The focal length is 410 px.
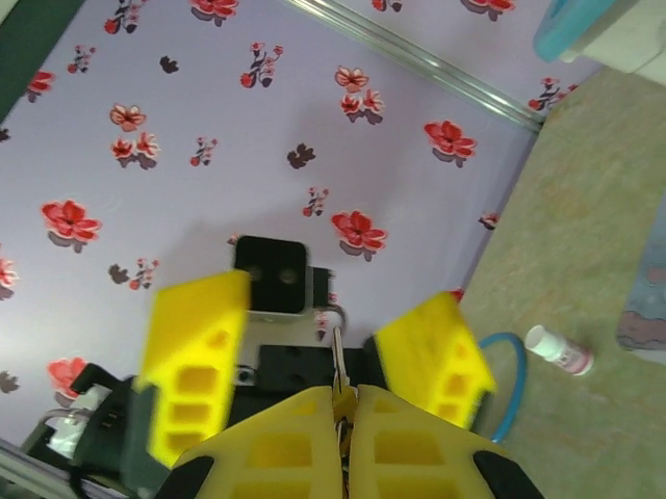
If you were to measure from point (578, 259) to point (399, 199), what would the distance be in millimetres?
415

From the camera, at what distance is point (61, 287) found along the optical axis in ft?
2.455

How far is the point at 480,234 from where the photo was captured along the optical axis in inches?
32.67

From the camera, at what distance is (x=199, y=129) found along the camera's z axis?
0.813 metres

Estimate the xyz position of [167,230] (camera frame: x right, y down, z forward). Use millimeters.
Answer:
(-327, -39, 782)

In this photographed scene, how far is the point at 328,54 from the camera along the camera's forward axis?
852mm

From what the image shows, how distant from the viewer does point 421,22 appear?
30.36 inches

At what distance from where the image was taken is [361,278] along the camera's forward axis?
0.801m

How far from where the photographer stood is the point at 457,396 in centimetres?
13.7

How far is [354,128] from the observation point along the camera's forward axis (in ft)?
2.749

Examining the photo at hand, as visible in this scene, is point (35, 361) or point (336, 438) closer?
point (336, 438)

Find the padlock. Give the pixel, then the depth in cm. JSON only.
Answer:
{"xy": [342, 397], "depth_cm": 8.5}

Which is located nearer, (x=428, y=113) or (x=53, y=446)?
(x=53, y=446)

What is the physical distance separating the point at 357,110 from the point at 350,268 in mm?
330

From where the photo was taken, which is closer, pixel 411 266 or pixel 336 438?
pixel 336 438

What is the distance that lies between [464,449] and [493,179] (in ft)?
2.818

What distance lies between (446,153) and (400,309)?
339 mm

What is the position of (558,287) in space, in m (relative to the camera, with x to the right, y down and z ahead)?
(0.257, 0.043, 0.465)
